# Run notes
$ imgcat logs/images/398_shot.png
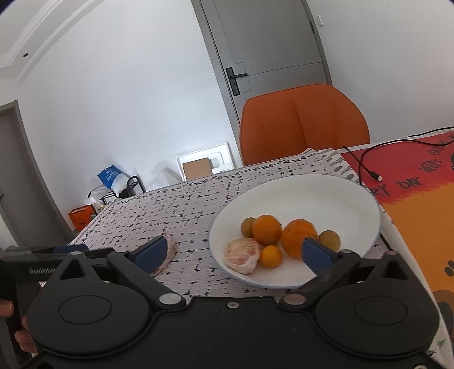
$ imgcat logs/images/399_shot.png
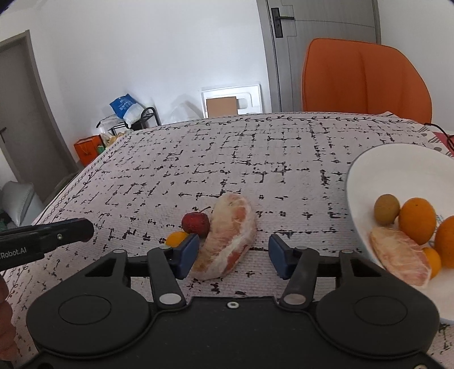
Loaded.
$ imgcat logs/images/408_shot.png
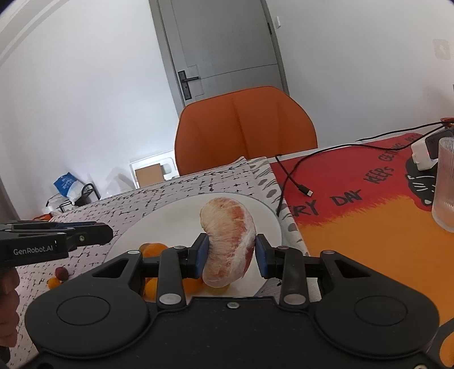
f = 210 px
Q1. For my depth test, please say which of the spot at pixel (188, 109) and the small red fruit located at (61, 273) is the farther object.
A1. the spot at pixel (188, 109)

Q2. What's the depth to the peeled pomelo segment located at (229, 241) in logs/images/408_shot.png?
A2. 0.13m

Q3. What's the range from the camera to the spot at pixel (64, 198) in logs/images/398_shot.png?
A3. 2.18m

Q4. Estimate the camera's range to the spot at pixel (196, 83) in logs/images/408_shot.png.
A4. 1.48m

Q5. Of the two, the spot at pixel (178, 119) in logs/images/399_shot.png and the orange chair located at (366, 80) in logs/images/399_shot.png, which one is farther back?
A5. the spot at pixel (178, 119) in logs/images/399_shot.png

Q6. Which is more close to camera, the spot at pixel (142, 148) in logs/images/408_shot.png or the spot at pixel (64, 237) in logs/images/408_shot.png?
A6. the spot at pixel (64, 237) in logs/images/408_shot.png

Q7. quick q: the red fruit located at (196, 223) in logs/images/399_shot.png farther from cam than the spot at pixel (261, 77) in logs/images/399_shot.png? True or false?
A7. false

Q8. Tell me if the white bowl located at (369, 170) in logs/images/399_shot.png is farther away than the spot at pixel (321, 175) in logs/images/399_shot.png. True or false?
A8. false

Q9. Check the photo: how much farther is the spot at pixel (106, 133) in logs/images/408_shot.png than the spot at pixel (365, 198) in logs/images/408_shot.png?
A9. 1.29m

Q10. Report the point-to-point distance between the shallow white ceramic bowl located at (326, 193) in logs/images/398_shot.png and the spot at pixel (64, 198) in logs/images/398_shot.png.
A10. 3.07m

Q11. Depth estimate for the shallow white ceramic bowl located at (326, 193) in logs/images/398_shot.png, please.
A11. 0.29m

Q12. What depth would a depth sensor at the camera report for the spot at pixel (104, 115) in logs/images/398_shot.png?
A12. 1.70m

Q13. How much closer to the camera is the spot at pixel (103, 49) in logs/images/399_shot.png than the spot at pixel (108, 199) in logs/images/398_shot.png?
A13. 0.56m

